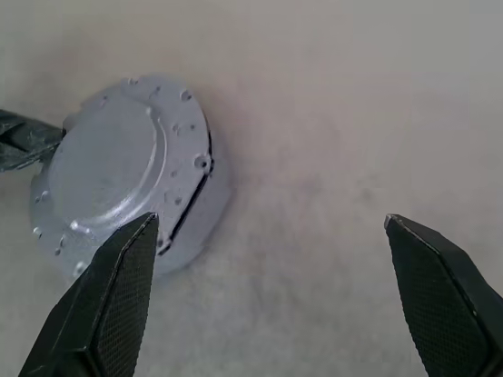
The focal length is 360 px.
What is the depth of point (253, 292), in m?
0.138
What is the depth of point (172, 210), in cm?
13.8
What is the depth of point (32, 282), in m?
0.173
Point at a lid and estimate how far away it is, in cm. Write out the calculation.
Location: (111, 164)
Opposite edges: (42, 245), (211, 133)
Size in the image = sqrt((211 - 42)^2 + (245 - 133)^2) = 203 px
True size ≈ 8.8 cm
Distance from the camera = focal length * true size / size in the image = 360 * 8.8 / 203 = 15.6 cm
